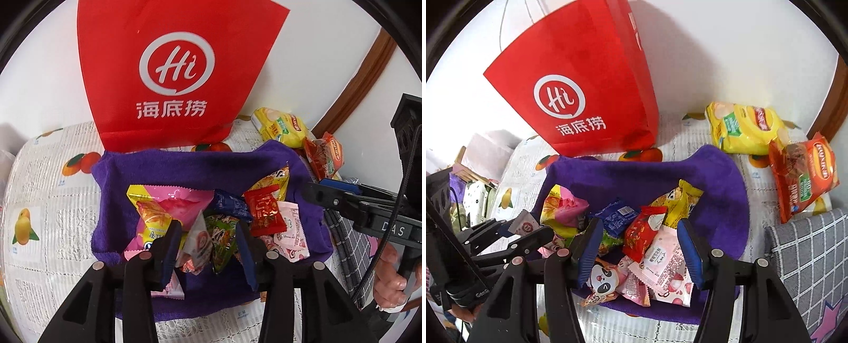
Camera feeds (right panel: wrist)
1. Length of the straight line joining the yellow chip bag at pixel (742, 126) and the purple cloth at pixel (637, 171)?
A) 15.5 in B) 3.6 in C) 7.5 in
C
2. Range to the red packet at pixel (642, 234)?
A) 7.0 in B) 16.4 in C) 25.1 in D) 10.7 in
A
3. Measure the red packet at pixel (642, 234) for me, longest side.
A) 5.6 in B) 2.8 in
B
